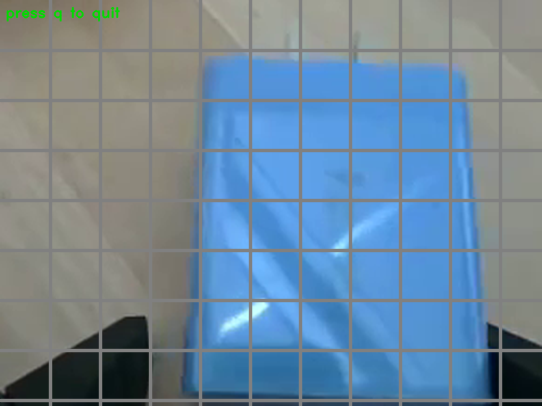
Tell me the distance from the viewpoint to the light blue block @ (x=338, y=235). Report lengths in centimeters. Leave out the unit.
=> 8.6
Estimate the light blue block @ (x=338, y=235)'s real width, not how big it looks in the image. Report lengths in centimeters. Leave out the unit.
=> 4.1
